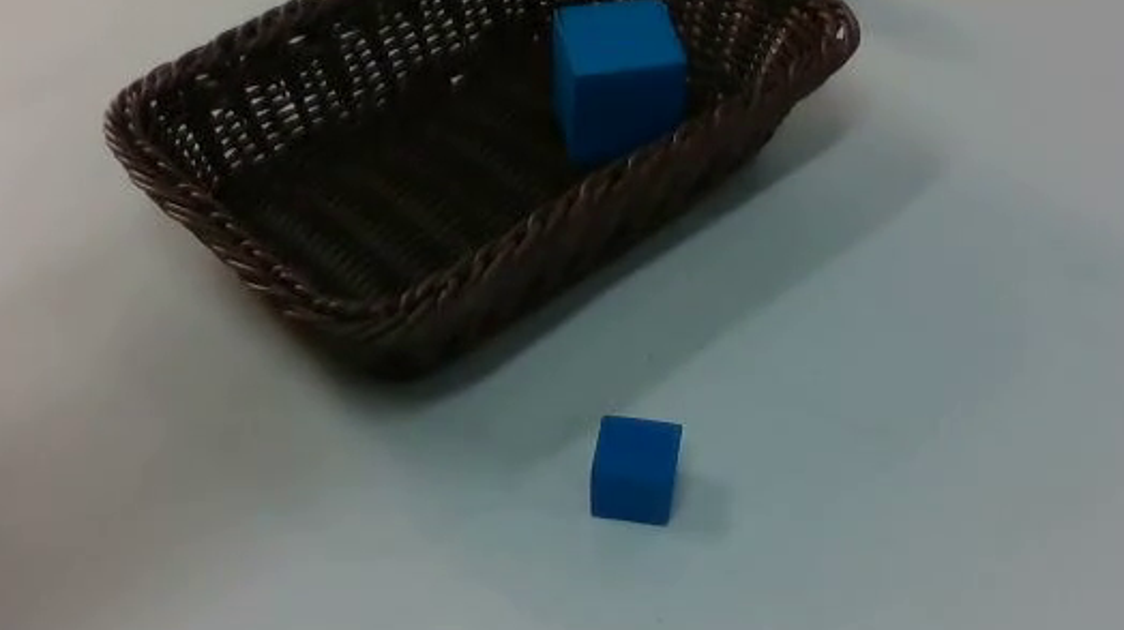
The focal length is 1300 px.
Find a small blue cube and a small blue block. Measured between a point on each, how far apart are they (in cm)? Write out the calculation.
Small blue cube: at (614, 52), depth ≈ 55.7 cm
Small blue block: at (640, 448), depth ≈ 46.5 cm
Offset across the image ≈ 16.7 cm
Depth offset = 55.7 - 46.5 = 9.2 cm
Straight-line distance = √(offset across the image² + depth offset²) = √(16.7² + 9.2²) = 19.1 cm
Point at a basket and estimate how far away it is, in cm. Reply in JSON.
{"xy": [357, 146], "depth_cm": 60.9}
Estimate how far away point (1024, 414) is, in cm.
50.7
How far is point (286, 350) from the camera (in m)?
0.538
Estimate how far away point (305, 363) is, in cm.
53.3
